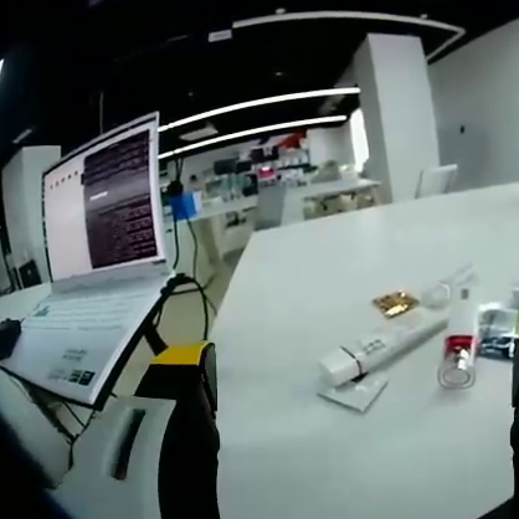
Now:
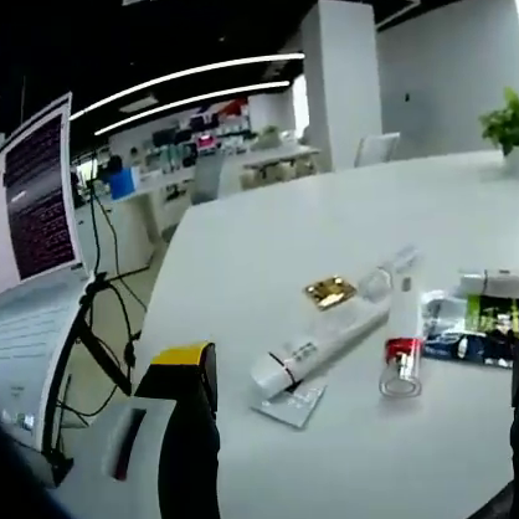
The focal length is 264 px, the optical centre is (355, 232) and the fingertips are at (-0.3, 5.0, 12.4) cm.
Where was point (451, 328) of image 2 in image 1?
[503, 333]
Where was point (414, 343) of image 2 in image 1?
[470, 339]
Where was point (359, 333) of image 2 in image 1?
[422, 335]
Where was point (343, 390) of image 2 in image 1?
[405, 381]
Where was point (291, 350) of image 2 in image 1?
[361, 346]
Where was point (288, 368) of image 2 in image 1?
[359, 360]
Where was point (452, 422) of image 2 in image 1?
[501, 411]
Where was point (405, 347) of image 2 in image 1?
[463, 342]
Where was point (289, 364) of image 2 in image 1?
[360, 357]
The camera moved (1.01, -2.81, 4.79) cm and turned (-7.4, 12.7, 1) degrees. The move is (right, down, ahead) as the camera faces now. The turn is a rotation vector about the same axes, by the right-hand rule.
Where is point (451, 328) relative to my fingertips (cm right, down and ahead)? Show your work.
Same point in image 1: (503, 333)
Lens distortion: too large to triangulate
Depth by eye ≈ 28.5 cm
Right of the camera ≈ 11.4 cm
Down from the camera ≈ 11.5 cm
From the fingertips = (right, down, depth) - fingertips = (11.4, 11.5, 28.5) - (-0.3, 5.0, 12.4) = (11.7, 6.5, 16.1) cm
Between the fingers? no
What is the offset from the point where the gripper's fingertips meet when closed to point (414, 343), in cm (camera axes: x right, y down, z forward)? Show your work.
Same point in image 1: (470, 339)
Lens distortion: too large to triangulate
Depth by eye ≈ 23.6 cm
Right of the camera ≈ 5.7 cm
Down from the camera ≈ 10.8 cm
From the fingertips = (right, down, depth) - fingertips = (5.7, 10.8, 23.6) - (-0.3, 5.0, 12.4) = (6.0, 5.8, 11.2) cm
Between the fingers? no
